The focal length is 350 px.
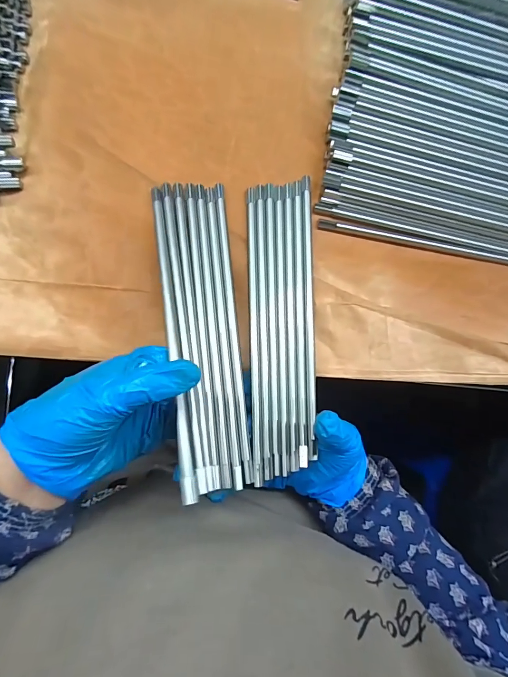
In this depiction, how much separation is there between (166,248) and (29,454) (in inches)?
6.42

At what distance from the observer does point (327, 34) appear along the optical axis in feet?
1.06

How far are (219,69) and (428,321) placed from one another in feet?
0.92

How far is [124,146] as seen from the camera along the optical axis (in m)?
0.28

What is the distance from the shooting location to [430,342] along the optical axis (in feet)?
0.98

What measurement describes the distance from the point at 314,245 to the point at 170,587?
10.48 inches

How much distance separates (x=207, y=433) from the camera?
24.9 cm

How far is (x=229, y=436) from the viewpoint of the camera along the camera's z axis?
0.842 ft

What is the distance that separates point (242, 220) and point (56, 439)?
0.21m

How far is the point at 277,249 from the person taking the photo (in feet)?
0.97

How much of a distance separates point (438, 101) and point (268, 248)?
0.702 feet

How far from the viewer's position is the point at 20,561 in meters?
0.21

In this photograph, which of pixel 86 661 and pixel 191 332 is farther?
pixel 191 332

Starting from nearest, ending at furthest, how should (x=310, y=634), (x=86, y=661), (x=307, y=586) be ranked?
(x=86, y=661) < (x=310, y=634) < (x=307, y=586)

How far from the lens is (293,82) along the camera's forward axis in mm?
312

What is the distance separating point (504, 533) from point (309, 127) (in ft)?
1.84

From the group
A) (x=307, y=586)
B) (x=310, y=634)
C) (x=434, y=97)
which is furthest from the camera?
(x=434, y=97)

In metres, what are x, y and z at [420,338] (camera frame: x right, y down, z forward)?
(0.140, 0.000, 0.298)

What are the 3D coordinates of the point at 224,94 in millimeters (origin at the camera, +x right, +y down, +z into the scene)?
(-26, -210, 304)

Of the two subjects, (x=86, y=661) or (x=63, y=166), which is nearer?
(x=86, y=661)

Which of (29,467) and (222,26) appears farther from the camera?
(222,26)

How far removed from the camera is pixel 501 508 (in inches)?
19.25

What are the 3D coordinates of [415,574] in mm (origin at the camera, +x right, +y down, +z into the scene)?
(134, 195, 293)
